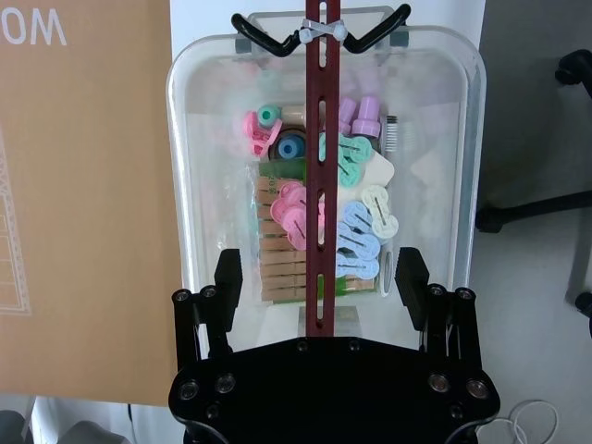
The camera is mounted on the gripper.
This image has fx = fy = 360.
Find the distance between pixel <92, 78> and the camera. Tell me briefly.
From the viewpoint of this photo, pixel <92, 78> is 40.9 centimetres away.
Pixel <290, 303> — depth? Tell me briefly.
The range from the camera to pixel <290, 303> is 40.4 centimetres.
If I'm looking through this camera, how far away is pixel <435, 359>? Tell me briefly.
The z-distance from the camera to pixel <435, 359> is 11.6 centimetres.
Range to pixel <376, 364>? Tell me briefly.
From the viewpoint of this photo, pixel <376, 364> is 11.5 centimetres away.
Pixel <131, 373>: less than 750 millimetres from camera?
yes
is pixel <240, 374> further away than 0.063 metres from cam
yes
